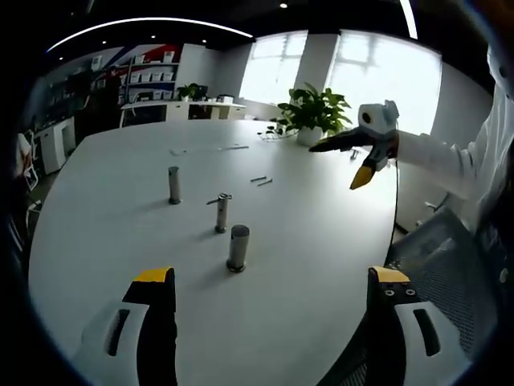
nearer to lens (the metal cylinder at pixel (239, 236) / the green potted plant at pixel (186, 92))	the metal cylinder
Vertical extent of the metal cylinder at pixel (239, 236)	2.5 inches
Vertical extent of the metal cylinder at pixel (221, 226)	2.5 inches
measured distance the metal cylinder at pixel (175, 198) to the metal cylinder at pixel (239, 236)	6.8 inches
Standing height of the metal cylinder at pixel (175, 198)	2.5 inches
